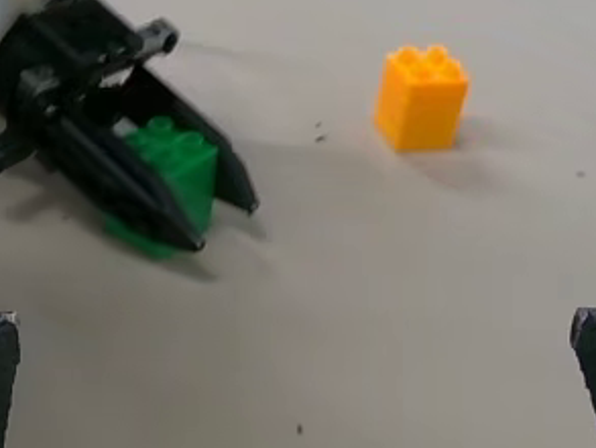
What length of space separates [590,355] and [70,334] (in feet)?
0.63

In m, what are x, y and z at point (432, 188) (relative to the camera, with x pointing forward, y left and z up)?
(0.359, -0.058, 0.015)

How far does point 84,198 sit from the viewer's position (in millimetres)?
318

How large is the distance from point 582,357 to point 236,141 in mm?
282

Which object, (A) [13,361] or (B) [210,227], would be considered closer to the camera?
(A) [13,361]

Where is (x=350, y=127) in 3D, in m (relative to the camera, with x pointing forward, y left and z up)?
(0.395, -0.025, 0.046)

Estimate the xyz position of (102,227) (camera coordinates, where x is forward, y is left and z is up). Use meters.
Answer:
(0.305, 0.075, -0.001)

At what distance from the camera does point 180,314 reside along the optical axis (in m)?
0.27

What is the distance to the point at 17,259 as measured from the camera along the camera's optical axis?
28.3 cm

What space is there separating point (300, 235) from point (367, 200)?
41 millimetres

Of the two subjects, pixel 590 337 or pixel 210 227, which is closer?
pixel 590 337

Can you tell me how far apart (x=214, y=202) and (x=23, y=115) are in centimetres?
8.3

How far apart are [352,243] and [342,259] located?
1.2 centimetres

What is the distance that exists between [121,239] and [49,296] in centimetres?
4.0

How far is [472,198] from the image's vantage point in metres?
0.36

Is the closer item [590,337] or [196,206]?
[590,337]

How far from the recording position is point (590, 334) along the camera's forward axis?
0.326ft

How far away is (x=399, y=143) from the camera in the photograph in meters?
0.38

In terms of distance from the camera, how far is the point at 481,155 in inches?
15.30

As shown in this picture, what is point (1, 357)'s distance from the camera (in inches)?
3.51

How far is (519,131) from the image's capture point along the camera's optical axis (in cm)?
41.2
